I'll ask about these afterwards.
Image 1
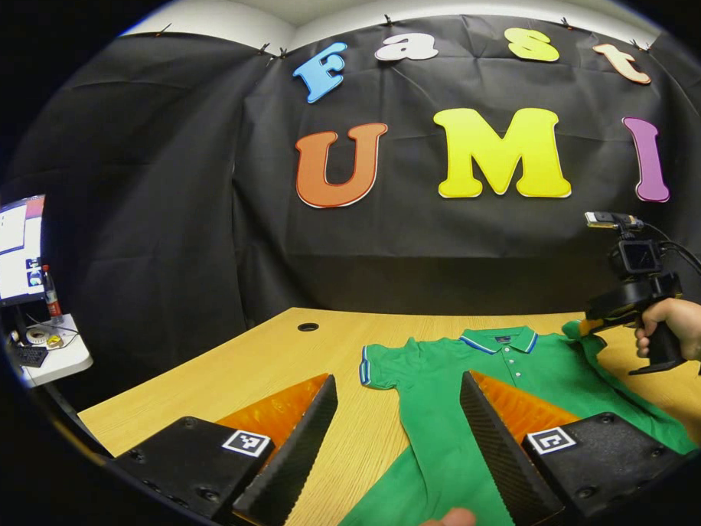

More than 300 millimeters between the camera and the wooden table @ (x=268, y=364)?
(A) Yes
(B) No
A
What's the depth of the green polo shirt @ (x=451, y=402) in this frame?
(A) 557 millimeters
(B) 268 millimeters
B
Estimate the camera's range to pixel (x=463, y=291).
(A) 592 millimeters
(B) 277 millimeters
A
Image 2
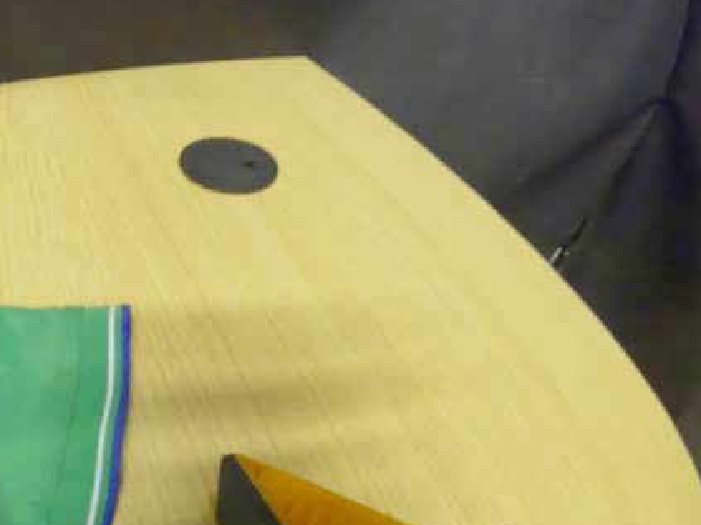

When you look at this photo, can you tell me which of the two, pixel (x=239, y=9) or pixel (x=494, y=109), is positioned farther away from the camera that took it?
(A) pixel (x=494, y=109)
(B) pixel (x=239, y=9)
A
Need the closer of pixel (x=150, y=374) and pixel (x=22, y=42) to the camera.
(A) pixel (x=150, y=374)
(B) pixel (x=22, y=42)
A
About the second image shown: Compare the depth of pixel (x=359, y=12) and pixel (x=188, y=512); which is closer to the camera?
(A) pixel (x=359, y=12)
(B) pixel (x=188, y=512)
B
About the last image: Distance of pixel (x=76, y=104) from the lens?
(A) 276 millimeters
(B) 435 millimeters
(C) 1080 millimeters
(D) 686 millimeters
A
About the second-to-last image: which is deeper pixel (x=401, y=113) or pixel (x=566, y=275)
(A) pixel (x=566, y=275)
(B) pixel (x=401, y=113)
B
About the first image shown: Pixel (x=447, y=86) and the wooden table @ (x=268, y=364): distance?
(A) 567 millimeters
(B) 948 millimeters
B
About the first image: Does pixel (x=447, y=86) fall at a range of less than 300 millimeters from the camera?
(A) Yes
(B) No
B
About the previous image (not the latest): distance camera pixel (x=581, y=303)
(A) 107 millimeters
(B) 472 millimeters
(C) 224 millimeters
B
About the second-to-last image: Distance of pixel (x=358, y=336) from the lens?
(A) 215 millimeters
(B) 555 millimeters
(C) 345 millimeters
B
